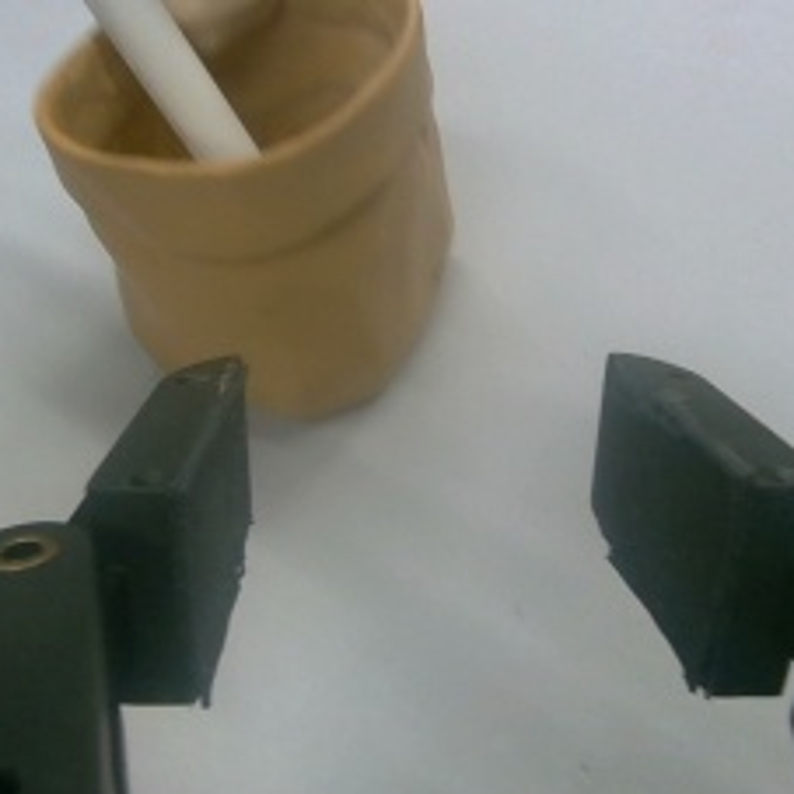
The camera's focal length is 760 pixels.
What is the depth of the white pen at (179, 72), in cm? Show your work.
Actual size: about 1.2 cm
Endpoints: (148, 93), (198, 60)
Size in the image = sqrt((198 - 148)^2 + (93 - 60)^2) = 60 px
Distance from the camera = focal length * actual size / size in the image = 760 * 1.2 / 60 = 15.2 cm
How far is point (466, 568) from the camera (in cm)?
16.0
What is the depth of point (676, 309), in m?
0.194
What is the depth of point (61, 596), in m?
0.066
